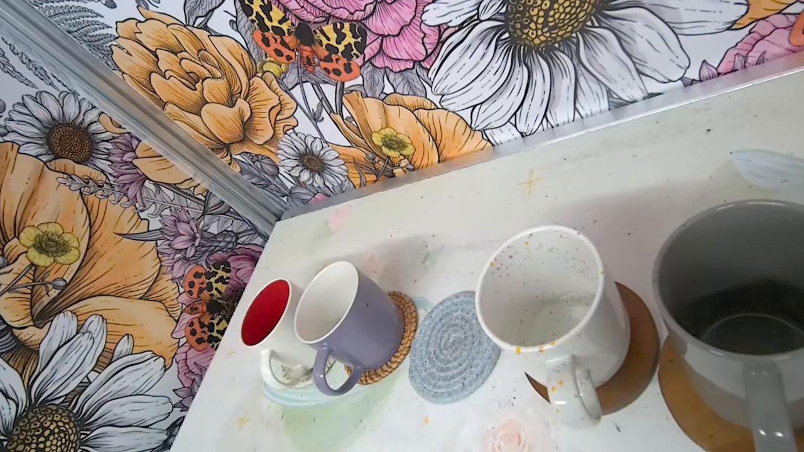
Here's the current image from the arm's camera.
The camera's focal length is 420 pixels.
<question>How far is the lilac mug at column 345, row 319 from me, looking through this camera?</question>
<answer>40.2 centimetres.</answer>
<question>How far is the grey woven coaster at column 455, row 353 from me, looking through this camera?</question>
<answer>41.8 centimetres.</answer>
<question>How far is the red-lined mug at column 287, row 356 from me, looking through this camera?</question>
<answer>48.6 centimetres.</answer>
